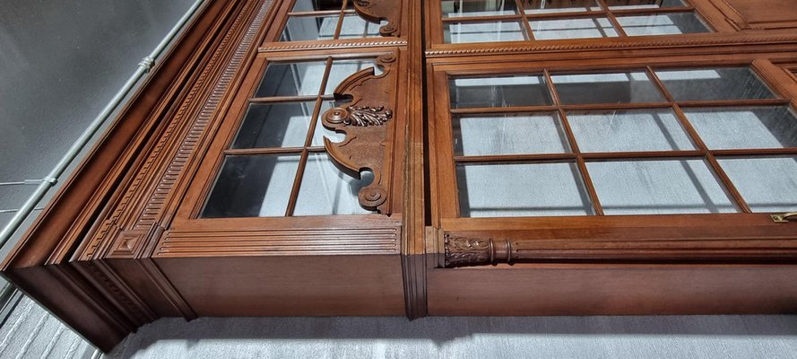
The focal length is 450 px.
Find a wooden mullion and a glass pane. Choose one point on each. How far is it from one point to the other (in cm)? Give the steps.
Wooden mullion: pixel (585, 157), depth ≈ 100.2 cm
Glass pane: pixel (658, 187), depth ≈ 96.5 cm
Offset in the image plane ≈ 15.7 cm
Depth offset = 100.2 − 96.5 = 3.7 cm
Straight-line distance = √(offset in the image plane² + depth offset²) = √(15.7² + 3.7²) = 16.1 cm
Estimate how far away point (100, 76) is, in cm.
131.7
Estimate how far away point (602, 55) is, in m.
1.210
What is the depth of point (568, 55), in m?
1.214
